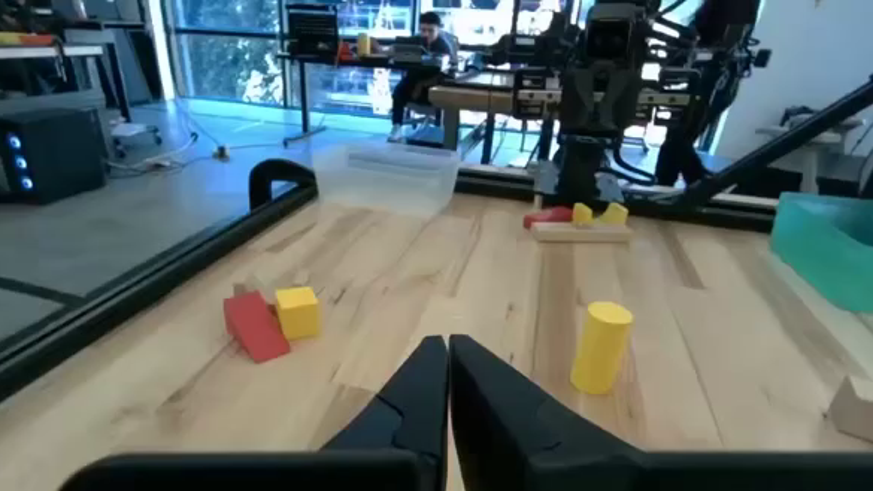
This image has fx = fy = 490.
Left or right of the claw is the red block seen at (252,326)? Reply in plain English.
Relative to the end effector, the red block seen at (252,326) falls on the left.
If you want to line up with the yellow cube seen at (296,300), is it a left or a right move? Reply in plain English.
The yellow cube seen at (296,300) lies to the gripper's left.
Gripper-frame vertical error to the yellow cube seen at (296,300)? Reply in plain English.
The up/down move of the end effector in its own frame that lines it up with the yellow cube seen at (296,300) is 9.5 cm down.
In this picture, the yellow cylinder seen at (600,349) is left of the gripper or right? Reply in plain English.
For alignment with the yellow cylinder seen at (600,349), the direction of travel is right.
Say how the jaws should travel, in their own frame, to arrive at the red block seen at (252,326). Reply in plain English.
The TCP reaches the red block seen at (252,326) after a tool-frame translation of 12.7 cm to the left, 11.1 cm down and 24.3 cm forward.
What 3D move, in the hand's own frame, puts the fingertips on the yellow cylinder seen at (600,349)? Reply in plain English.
The hand-frame displacement from the fingertips to the yellow cylinder seen at (600,349) is 12.4 cm to the right, 10.5 cm down and 19.4 cm forward.
